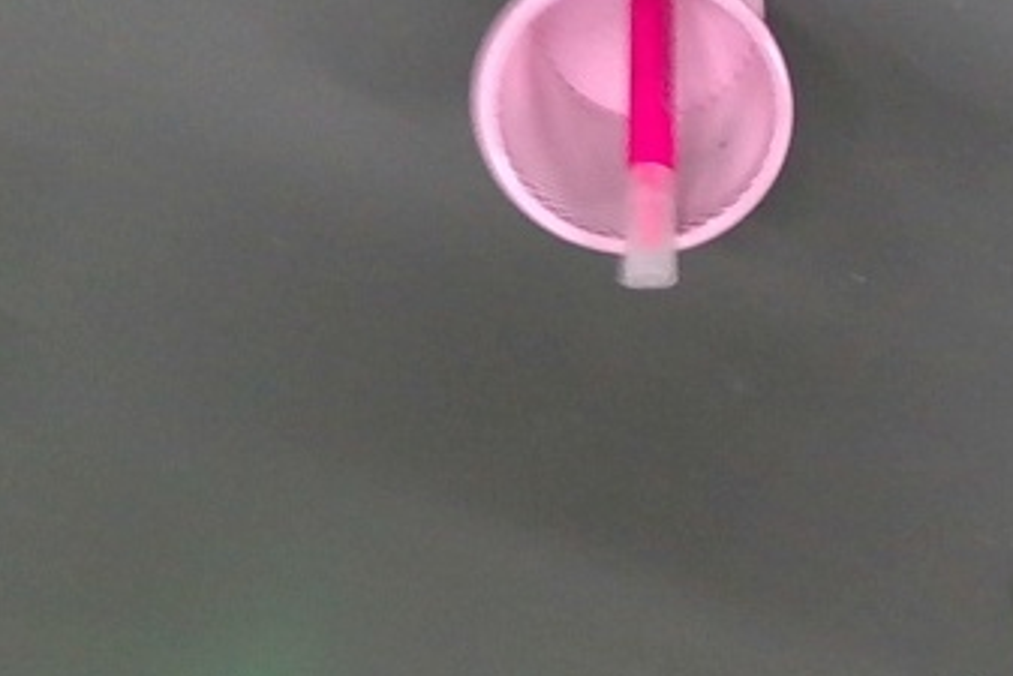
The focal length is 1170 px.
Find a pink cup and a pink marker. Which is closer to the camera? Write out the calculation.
Pink cup: pixel (551, 67), depth ≈ 39.5 cm
Pink marker: pixel (644, 181), depth ≈ 33.9 cm
Depths: 33.9 < 39.5
Closer: pink marker
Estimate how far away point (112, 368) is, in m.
0.485
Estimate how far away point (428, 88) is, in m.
0.418
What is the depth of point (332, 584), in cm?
55.3
